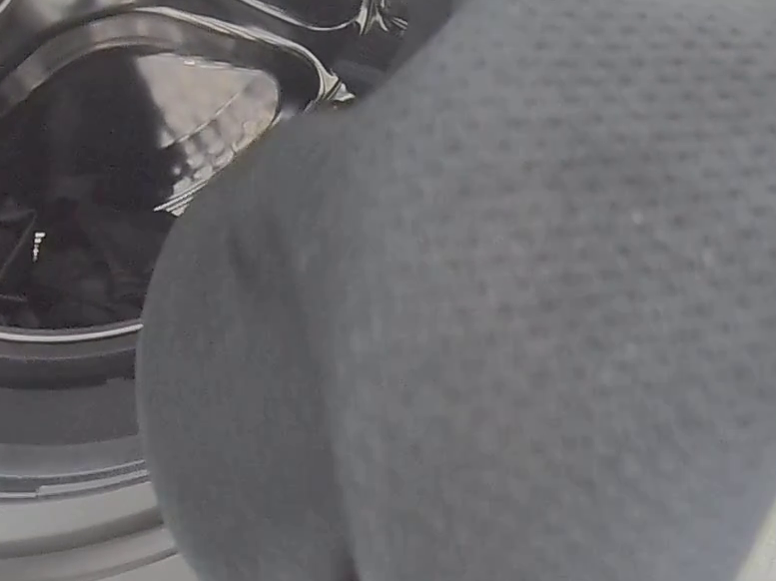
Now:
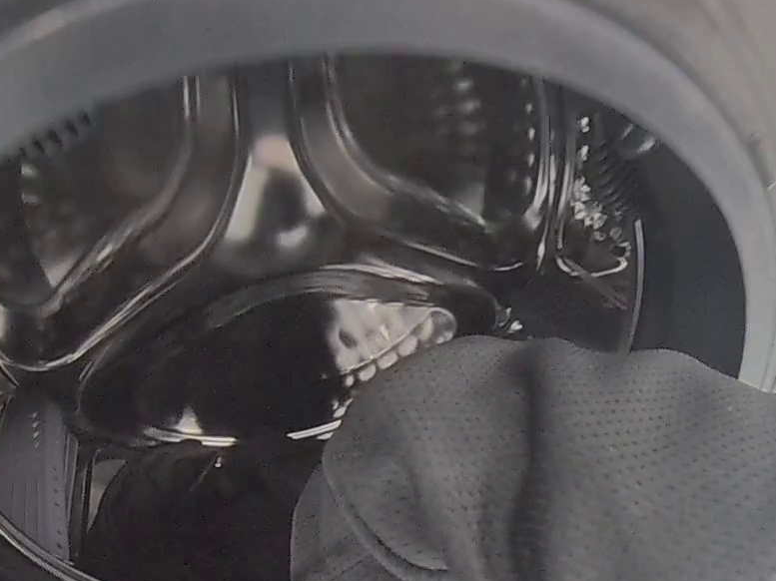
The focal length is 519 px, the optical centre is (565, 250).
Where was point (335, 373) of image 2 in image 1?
[163, 143]
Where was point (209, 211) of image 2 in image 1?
out of view
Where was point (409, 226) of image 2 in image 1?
out of view
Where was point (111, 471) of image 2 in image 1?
out of view
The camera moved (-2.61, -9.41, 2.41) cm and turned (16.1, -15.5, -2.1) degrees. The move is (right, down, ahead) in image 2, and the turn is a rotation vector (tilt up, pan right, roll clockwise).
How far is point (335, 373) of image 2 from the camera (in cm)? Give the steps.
Match in image 1: (163, 143)
Lens distortion: too large to triangulate
Depth ≈ 44.4 cm
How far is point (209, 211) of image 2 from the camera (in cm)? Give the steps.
Match in image 1: out of view, so can't triangulate
Depth ≈ 29.9 cm
